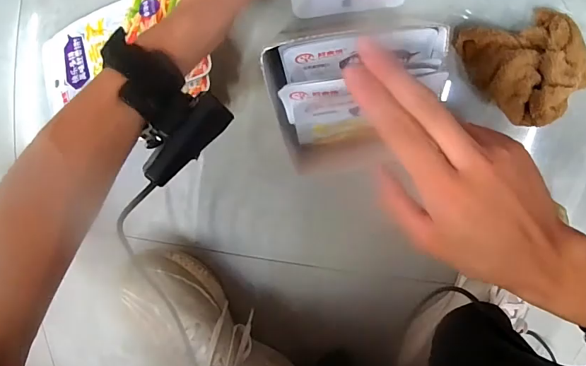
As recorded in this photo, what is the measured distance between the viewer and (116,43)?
0.235 metres

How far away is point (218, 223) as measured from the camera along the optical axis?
447 mm

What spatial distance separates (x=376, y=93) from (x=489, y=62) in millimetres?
182

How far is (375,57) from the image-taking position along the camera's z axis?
22.6 cm

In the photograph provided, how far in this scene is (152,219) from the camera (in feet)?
1.460

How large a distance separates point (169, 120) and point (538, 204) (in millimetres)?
232

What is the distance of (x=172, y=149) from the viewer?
280 millimetres

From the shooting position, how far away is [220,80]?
0.389m

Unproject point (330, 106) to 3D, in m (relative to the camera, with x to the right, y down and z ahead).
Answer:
(0.022, -0.047, 0.266)

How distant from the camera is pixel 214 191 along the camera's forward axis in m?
0.435

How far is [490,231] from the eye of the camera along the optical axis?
216mm

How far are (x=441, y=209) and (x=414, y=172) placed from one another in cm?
2.5

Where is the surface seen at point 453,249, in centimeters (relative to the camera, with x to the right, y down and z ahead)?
(8.9, 3.7, 22.9)

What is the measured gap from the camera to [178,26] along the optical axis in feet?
0.801

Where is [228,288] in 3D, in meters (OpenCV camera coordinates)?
(-0.076, 0.118, 0.484)
